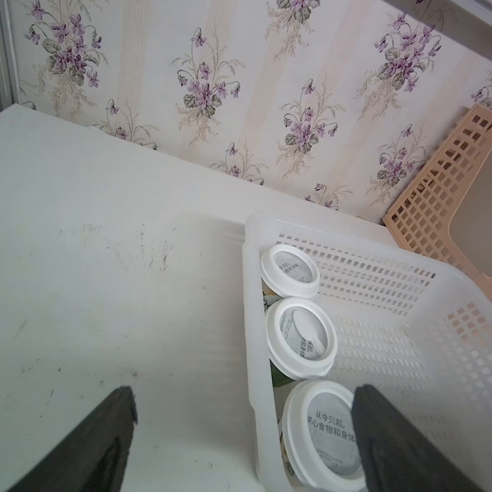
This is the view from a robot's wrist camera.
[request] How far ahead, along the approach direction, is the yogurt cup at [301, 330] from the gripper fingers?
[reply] 13 cm
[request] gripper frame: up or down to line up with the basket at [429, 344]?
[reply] Down
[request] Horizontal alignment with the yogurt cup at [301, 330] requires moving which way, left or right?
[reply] Right
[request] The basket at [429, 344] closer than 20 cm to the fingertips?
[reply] No
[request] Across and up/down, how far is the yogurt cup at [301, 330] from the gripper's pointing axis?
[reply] 5 cm to the right, then 10 cm down
